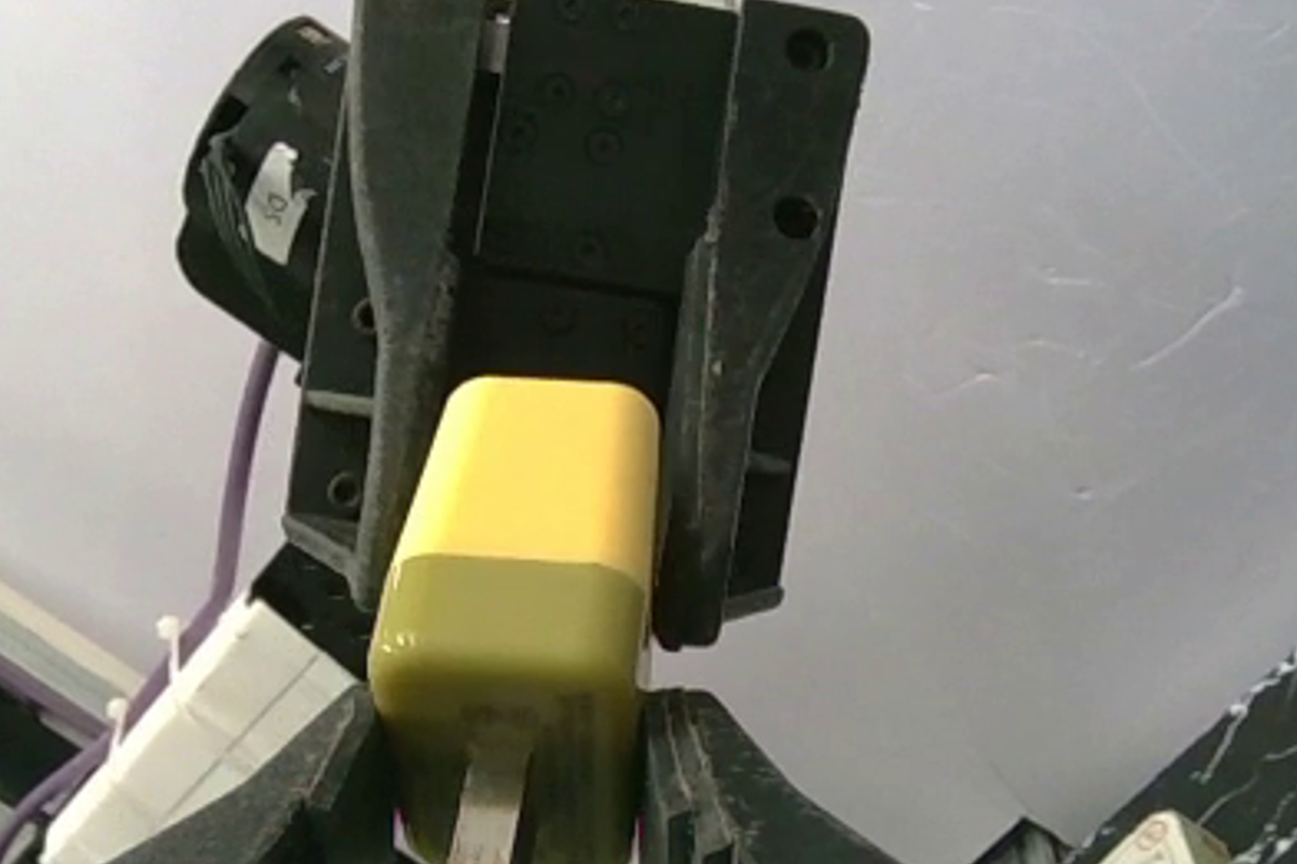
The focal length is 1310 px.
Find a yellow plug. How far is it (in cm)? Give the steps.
Location: (507, 643)
Opposite edges: (371, 656), (635, 675)
Size in the image = sqrt((635 - 371)^2 + (675 - 656)^2) = 265 px
True size: about 2.5 cm
Depth = focal length * true size / size in the image = 1310 * 2.5 / 265 = 12.4 cm
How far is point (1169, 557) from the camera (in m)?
0.677
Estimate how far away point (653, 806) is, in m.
0.126
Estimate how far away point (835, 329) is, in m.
0.663
